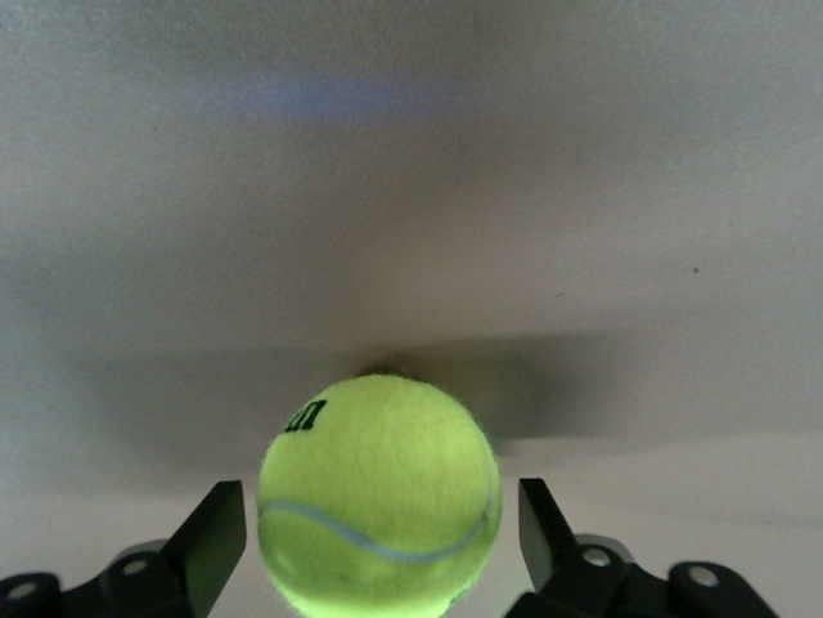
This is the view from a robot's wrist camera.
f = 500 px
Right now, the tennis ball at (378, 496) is 5.4 cm from the gripper tips.
